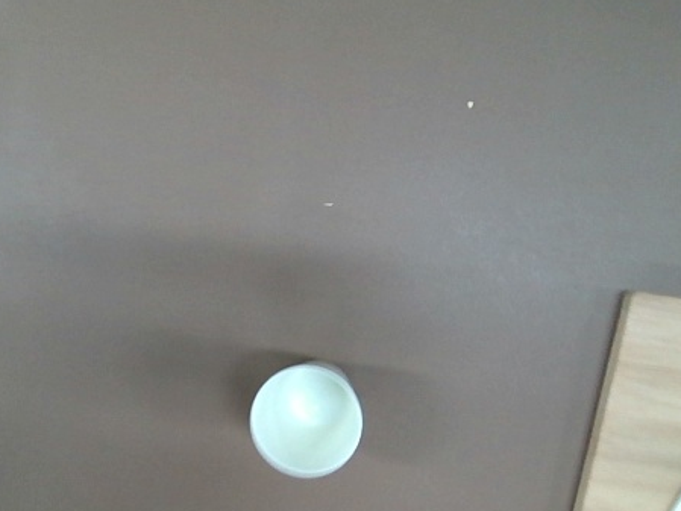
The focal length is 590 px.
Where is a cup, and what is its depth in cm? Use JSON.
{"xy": [305, 411], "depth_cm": 43.8}
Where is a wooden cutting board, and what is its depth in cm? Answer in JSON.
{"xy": [677, 349], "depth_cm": 41.9}
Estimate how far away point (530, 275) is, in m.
0.441
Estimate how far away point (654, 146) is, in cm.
41.7
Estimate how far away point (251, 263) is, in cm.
47.4
